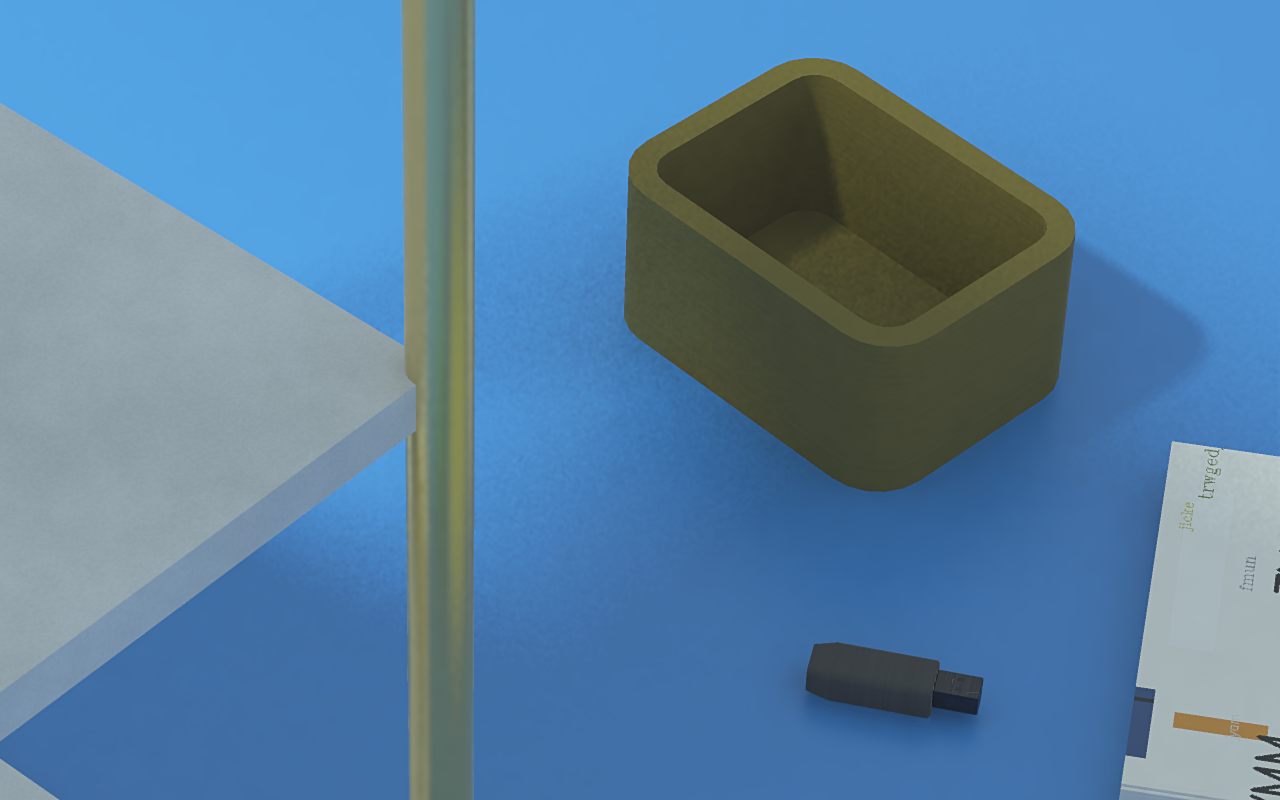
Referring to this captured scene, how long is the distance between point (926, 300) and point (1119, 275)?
0.059 m

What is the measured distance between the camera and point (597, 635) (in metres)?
1.232

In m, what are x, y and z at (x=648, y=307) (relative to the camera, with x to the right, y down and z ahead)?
(0.002, -0.026, 1.309)

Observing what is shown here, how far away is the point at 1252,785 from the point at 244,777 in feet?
0.845

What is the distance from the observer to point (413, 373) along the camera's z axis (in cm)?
94.9

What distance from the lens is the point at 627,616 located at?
1237 mm

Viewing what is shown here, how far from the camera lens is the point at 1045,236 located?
4.184 feet

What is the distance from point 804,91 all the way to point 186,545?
1.483 feet

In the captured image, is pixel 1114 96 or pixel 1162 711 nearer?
pixel 1162 711

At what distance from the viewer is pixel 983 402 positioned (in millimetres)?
1282

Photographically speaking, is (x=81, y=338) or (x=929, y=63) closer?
(x=81, y=338)

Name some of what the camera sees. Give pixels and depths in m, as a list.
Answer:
- bin [864,244]: 1.349 m

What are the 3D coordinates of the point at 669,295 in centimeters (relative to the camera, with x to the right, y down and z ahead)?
(0.8, -2.9, 129.8)

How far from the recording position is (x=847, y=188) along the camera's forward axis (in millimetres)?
1345

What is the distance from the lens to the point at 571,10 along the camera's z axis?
1433mm

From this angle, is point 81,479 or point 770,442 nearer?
point 81,479

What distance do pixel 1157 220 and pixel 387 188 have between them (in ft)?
0.744

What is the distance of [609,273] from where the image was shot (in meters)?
1.341
